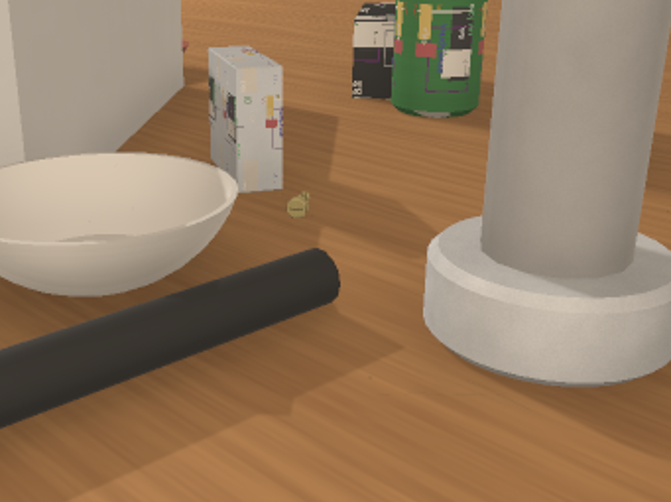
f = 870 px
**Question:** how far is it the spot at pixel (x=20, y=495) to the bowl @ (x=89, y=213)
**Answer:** ~216mm

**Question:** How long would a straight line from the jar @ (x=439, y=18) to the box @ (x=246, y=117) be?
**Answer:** roughly 239mm

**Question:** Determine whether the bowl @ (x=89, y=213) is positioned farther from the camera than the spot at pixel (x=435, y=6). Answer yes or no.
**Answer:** No.

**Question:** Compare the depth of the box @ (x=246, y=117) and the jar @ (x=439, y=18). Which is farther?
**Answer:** The farther one is the jar.

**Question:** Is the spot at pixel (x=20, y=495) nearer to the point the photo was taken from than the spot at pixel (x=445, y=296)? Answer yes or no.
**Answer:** Yes.

